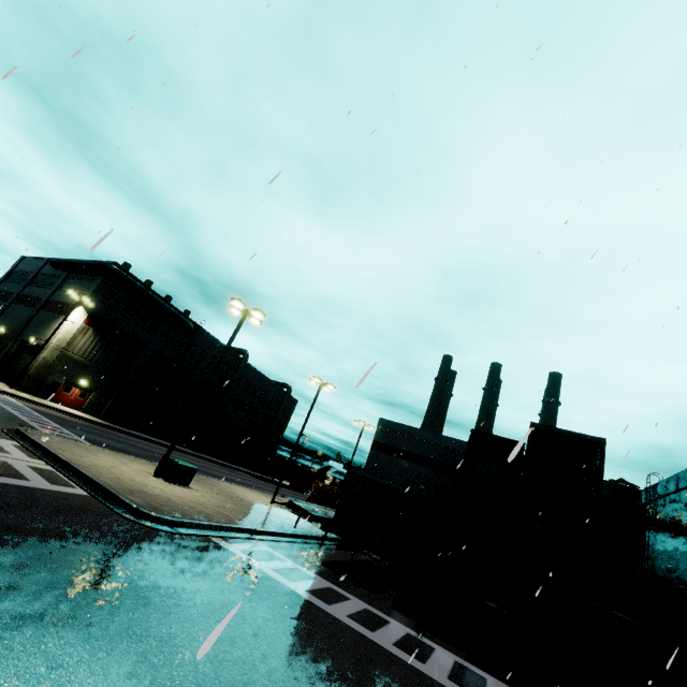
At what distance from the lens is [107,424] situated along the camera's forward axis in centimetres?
3453

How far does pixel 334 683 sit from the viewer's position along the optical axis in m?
6.09

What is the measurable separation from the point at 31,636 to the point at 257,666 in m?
3.27

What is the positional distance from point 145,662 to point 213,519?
30.0ft

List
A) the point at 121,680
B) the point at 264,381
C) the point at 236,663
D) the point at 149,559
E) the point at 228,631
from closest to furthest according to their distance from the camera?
the point at 121,680 → the point at 236,663 → the point at 228,631 → the point at 149,559 → the point at 264,381

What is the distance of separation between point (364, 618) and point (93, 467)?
11492mm

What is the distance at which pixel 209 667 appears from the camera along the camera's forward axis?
16.9ft

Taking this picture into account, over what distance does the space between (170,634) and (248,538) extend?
28.1 ft

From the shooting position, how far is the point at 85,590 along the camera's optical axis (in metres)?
5.77

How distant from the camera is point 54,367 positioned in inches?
1303

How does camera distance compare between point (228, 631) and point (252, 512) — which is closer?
point (228, 631)

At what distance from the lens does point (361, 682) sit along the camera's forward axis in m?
6.49

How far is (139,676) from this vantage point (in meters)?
4.41

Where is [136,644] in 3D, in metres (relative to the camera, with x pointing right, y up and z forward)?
(-3.00, -4.37, 4.99)

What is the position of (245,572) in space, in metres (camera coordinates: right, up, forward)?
(-2.79, -6.50, 9.74)

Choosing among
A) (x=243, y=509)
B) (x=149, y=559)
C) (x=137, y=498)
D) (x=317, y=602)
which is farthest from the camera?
(x=243, y=509)

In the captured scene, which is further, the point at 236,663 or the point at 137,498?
the point at 137,498

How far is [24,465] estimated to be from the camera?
1116 centimetres

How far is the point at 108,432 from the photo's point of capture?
30969 millimetres

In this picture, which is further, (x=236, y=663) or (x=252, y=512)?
(x=252, y=512)

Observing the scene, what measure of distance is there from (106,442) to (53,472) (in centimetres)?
1402

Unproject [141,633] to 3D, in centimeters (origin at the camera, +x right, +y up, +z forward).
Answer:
(-310, -445, 527)

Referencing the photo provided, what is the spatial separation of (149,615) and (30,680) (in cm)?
229
